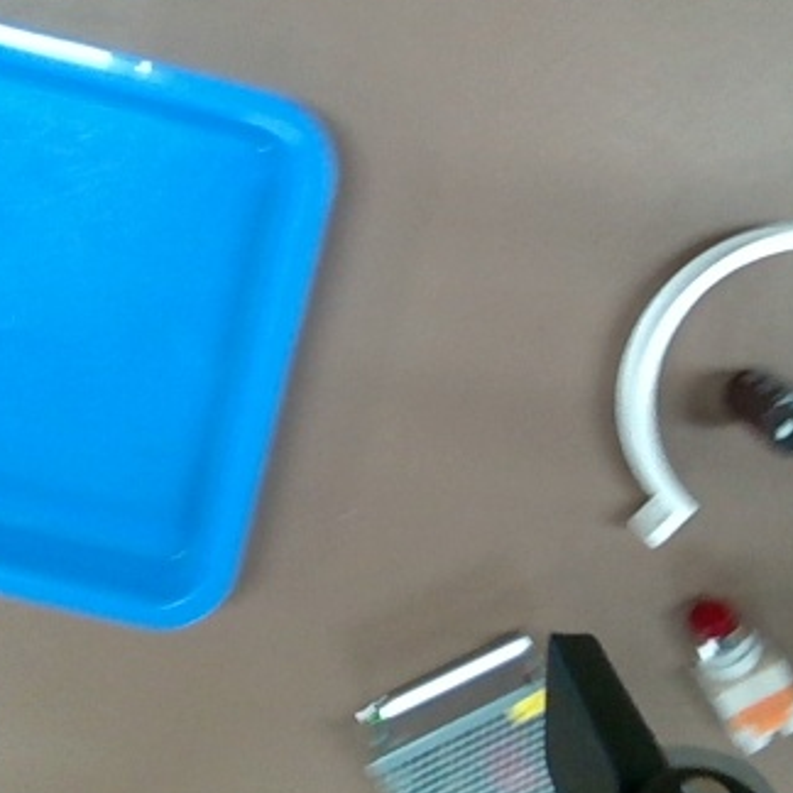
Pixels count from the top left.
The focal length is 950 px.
the capacitor sideways correction: 21.6 centimeters to the right
approach-axis distance from the gripper tips to the capacitor: 26.7 centimeters
